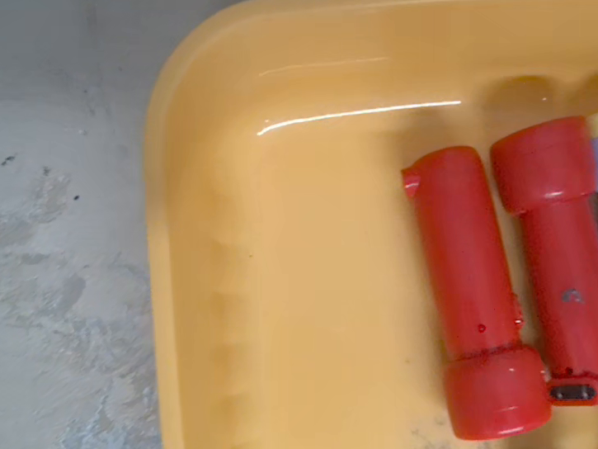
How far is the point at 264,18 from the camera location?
0.21 meters

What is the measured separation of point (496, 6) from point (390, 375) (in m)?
0.16

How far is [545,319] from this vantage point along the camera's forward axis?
233 mm

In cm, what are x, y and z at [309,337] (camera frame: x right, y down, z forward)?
(0.6, 5.1, 26.6)

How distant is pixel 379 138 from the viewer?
275mm

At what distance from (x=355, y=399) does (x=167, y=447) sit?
0.313ft

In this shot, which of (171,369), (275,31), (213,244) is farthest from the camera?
(213,244)

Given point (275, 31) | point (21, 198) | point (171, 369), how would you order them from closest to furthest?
point (171, 369), point (275, 31), point (21, 198)

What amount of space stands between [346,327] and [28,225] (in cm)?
15.5

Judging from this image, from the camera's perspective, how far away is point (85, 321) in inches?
11.10

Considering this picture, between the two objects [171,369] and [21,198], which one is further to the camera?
[21,198]

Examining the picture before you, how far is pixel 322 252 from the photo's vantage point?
0.27m

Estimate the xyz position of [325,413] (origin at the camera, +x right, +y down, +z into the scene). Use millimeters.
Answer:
(13, 86, 261)

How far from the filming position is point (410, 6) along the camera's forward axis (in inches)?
8.30

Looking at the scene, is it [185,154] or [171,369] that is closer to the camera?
[171,369]

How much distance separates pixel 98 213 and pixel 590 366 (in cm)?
23.7

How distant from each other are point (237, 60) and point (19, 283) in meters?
0.15

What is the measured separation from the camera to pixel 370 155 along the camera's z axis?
0.27 metres

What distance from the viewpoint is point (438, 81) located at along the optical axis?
267mm

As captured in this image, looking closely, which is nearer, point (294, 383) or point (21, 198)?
point (294, 383)

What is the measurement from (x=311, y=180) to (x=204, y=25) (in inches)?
3.27

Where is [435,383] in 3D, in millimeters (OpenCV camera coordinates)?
(67, 73, 257)

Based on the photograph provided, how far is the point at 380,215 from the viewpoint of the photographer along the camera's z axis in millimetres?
270
